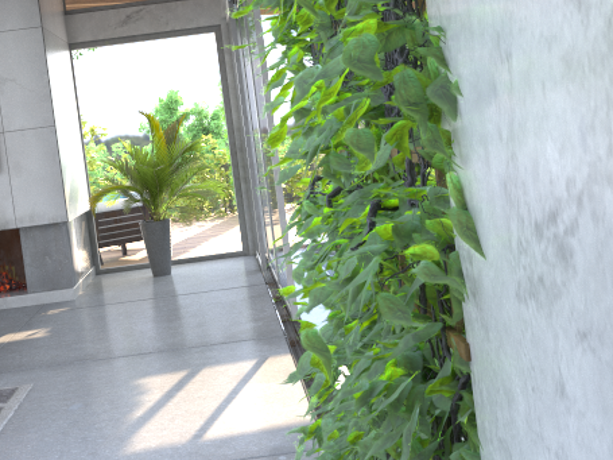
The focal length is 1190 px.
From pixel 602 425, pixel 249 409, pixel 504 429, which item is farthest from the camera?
pixel 249 409

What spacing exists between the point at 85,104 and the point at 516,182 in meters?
13.0

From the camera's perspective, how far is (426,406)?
1.50 metres

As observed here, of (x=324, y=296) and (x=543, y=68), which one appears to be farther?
(x=324, y=296)

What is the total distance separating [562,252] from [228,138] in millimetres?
12908

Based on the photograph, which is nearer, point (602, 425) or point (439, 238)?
point (602, 425)

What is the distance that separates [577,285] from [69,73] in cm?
1277

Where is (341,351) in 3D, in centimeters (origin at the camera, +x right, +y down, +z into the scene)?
(6, 21, 208)

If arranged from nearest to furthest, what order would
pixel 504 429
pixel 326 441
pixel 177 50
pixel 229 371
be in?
pixel 504 429
pixel 326 441
pixel 229 371
pixel 177 50

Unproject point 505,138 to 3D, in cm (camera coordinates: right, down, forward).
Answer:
(17, -8, 105)

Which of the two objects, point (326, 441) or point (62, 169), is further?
point (62, 169)

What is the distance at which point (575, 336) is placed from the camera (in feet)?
3.02

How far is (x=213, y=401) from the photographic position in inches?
254

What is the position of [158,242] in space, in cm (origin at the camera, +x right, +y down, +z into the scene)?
(-158, 13, 1269)

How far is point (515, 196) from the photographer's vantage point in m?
1.05

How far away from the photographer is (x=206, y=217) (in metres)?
13.8

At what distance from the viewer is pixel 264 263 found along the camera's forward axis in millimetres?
12035

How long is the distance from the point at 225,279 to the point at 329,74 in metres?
10.5

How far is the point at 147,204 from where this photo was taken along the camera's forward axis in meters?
12.7

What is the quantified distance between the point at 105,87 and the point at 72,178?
1.75 metres

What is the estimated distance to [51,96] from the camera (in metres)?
11.5

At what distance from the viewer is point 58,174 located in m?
11.5

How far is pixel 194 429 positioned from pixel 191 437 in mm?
154
